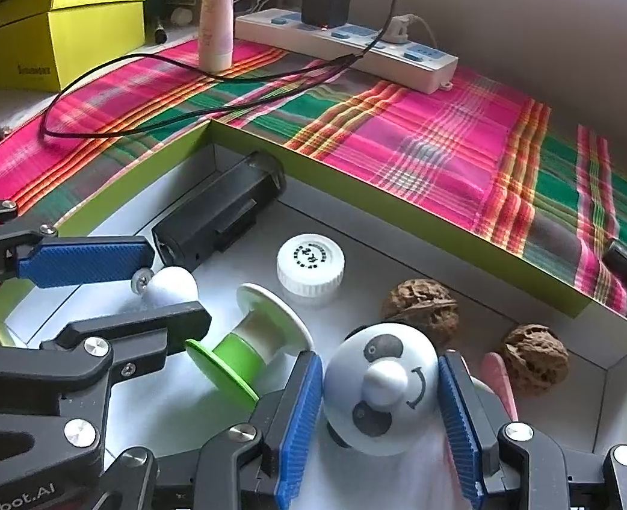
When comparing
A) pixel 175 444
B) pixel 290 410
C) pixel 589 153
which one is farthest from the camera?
pixel 589 153

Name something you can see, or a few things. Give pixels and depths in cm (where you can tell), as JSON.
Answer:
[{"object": "white panda-face ball", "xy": [381, 395], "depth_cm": 9.7}, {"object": "white screw cap", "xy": [310, 263], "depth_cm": 14.2}, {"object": "green-and-white spool", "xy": [246, 341], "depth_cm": 11.7}, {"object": "yellow box", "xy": [59, 28]}, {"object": "small white mushroom-shaped knob", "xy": [171, 285], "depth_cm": 12.9}]

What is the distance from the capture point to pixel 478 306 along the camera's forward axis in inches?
5.89

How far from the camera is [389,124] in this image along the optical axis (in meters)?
0.249

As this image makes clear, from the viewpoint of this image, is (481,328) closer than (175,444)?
No

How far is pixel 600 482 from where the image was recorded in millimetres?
50

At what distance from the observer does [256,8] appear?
18.51 inches

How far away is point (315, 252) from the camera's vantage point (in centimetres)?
14.6

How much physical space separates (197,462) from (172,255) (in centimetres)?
8.9

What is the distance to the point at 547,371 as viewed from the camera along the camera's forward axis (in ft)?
0.362

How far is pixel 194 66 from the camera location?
12.57 inches

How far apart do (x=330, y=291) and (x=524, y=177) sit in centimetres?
18.1

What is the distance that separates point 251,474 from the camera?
0.226 feet

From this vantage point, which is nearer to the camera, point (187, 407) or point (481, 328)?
point (187, 407)

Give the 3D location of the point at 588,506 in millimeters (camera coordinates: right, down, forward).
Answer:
(57, 56, 50)

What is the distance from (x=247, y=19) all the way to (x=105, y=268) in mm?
364

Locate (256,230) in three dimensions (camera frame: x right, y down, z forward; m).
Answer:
(-0.028, -0.012, 0.176)

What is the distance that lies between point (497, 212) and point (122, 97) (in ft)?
1.025
